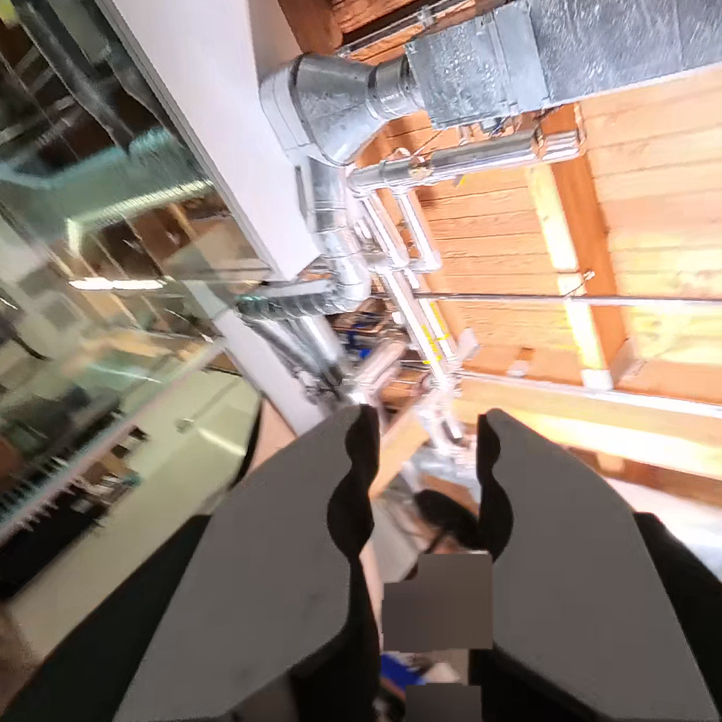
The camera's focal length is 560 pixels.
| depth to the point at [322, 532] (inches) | 3.4 |
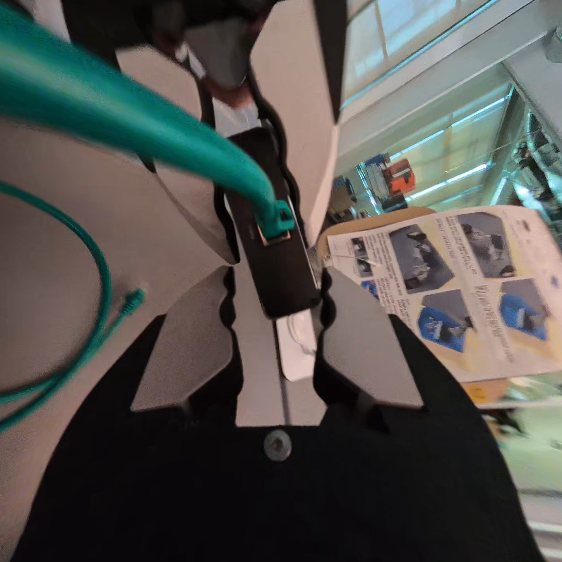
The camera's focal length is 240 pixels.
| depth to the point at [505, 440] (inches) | 165.9 |
